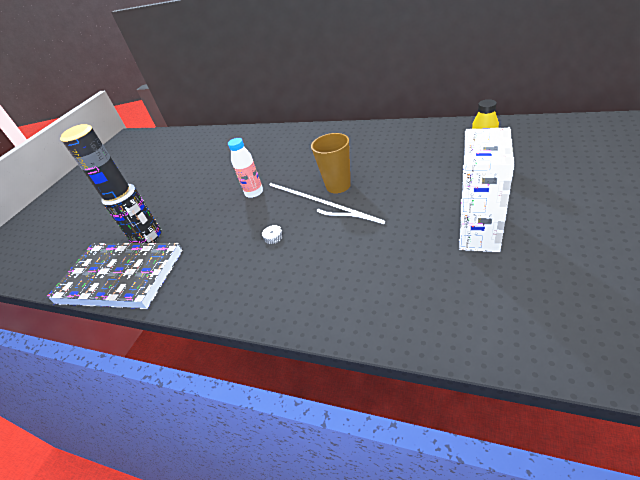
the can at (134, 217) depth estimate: 30.5 inches.
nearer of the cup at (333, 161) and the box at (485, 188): The box.
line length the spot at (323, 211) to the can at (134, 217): 14.7 inches.
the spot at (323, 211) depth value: 30.9 inches.
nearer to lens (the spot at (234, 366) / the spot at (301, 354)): The spot at (301, 354).
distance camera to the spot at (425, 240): 26.8 inches.
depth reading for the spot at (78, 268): 30.7 inches.
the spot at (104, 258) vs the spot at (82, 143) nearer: The spot at (82, 143).
